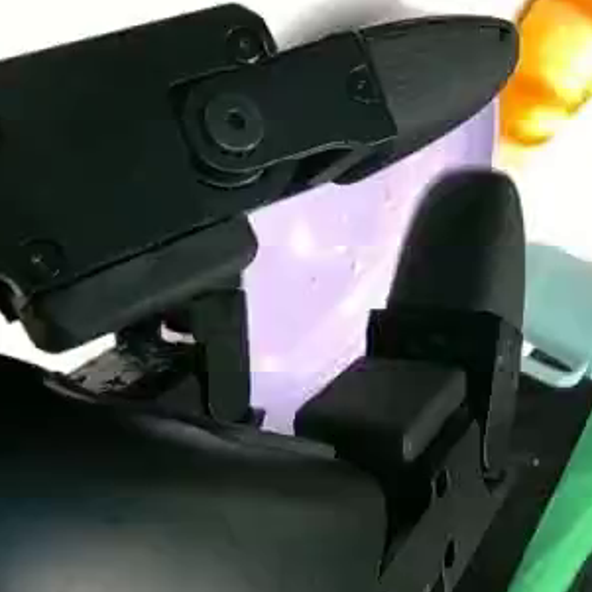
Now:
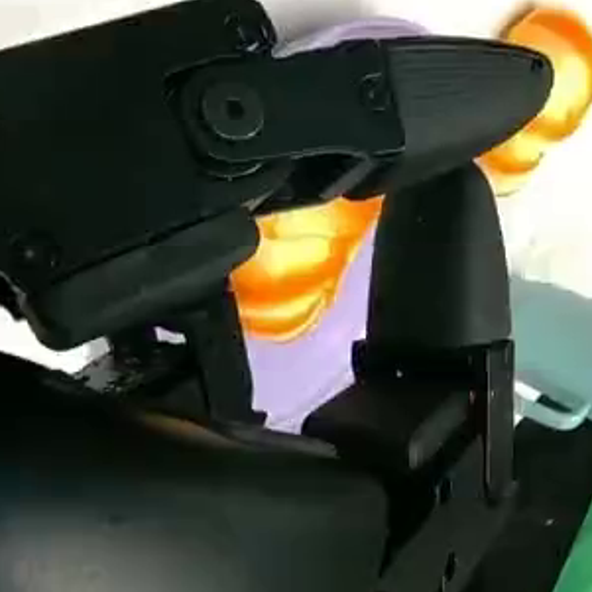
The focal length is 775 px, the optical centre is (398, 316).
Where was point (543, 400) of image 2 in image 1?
[541, 356]
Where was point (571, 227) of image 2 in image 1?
[575, 189]
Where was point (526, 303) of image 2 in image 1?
[533, 272]
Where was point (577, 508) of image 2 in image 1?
[562, 450]
